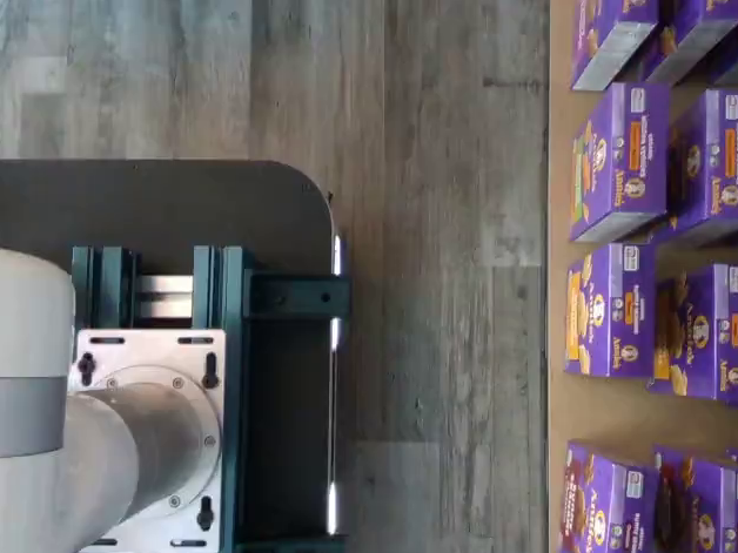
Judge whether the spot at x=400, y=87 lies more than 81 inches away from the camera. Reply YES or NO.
NO

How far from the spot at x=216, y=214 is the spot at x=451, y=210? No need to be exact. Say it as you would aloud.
sixteen inches

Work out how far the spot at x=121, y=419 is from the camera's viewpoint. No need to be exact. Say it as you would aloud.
eighteen inches

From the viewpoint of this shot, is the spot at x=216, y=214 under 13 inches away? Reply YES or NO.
NO

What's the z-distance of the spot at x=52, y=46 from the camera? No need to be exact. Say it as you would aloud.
forty-two inches

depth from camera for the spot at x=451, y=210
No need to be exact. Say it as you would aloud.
thirty-nine inches

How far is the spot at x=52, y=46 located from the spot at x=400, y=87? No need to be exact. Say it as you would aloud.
twenty inches

